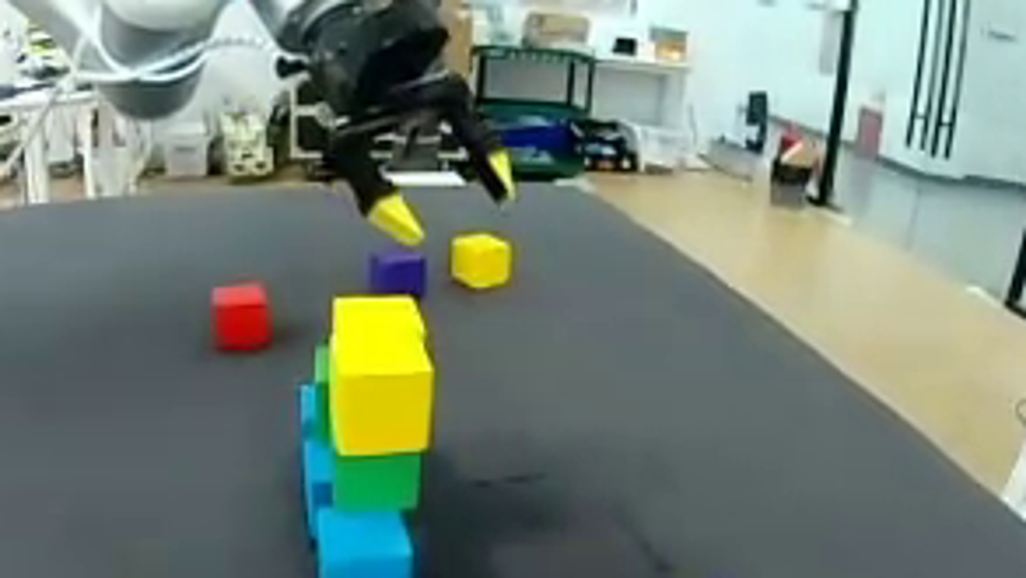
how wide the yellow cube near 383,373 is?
3.2 centimeters
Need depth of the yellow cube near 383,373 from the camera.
22.6 centimeters
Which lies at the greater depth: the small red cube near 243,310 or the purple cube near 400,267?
the purple cube
